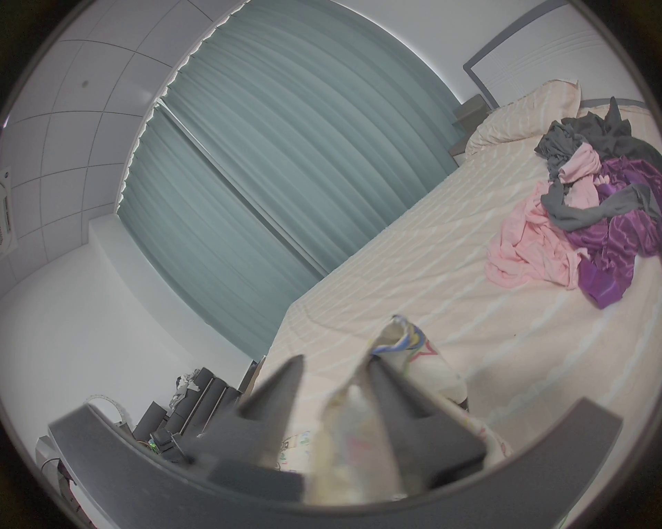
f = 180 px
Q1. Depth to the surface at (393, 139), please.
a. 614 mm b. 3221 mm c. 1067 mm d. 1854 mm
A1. c

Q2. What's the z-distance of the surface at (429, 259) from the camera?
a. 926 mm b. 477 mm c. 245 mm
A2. b

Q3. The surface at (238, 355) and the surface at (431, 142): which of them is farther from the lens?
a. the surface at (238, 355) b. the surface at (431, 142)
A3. a

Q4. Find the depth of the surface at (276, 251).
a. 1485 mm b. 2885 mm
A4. a

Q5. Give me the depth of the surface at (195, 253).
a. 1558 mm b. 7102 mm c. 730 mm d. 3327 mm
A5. a

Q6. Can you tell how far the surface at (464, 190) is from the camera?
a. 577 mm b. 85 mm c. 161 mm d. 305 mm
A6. a

